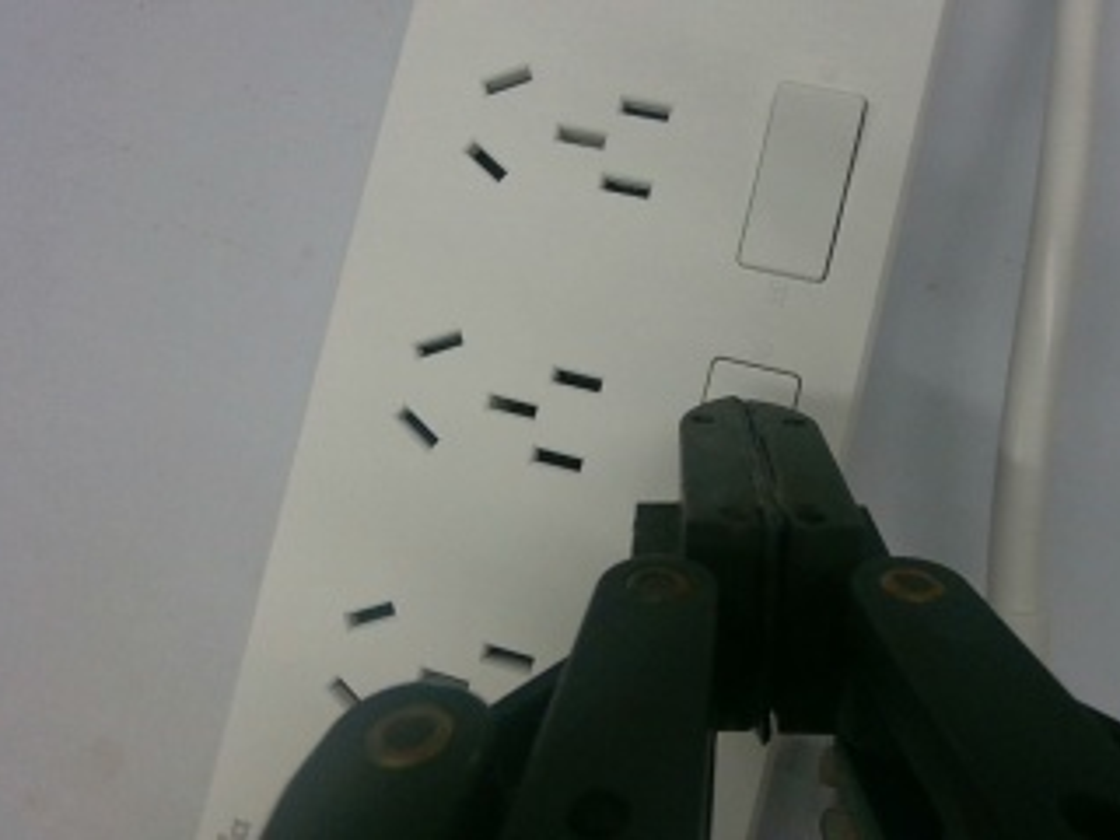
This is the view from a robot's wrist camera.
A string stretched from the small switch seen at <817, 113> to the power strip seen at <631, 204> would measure 1.2 in.
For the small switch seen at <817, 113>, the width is 0.5 in.
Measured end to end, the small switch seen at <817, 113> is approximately 1.1 in.
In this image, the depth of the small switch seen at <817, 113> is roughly 4.6 in.
